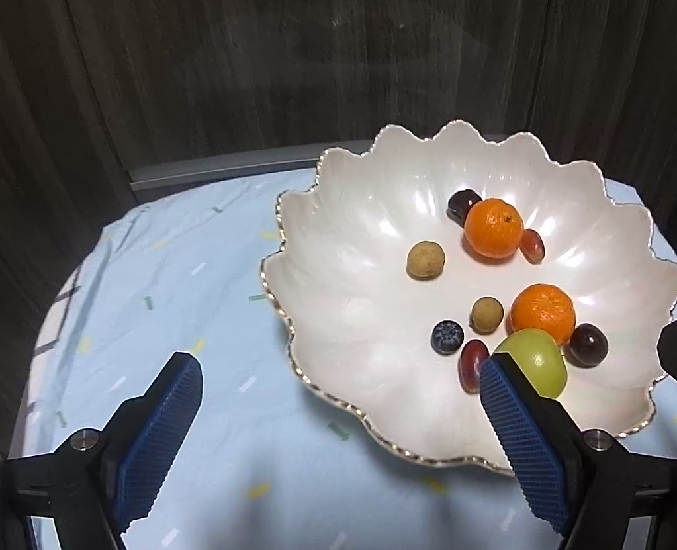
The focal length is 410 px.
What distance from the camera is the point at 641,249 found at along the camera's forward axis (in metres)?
0.24

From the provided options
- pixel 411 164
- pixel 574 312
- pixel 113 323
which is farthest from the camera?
pixel 411 164

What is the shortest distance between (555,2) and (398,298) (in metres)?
0.43

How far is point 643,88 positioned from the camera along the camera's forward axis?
1.505ft

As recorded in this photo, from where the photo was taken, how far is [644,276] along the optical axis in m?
0.24

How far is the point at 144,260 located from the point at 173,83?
24.7 centimetres

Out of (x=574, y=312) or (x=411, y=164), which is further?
(x=411, y=164)

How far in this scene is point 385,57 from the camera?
436mm

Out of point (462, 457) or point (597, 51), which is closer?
point (462, 457)

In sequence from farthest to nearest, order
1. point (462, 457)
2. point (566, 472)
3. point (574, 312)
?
point (574, 312) → point (462, 457) → point (566, 472)

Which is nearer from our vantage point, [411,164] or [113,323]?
[113,323]

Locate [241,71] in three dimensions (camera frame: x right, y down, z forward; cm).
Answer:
(-11.6, -24.1, 43.3)

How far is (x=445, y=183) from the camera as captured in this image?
1.095ft

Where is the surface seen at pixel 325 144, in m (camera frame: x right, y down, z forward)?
(-0.017, -0.173, 0.524)

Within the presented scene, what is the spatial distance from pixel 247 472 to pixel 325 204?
190 mm

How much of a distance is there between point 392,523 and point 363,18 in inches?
18.63

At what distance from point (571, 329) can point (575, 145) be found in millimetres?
454

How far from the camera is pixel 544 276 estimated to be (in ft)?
0.97

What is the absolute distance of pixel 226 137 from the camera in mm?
500

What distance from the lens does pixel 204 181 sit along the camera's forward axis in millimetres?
531

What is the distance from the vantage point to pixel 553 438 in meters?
0.07

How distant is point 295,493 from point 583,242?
282mm

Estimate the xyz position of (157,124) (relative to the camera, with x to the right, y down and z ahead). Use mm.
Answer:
(-238, -194, 470)
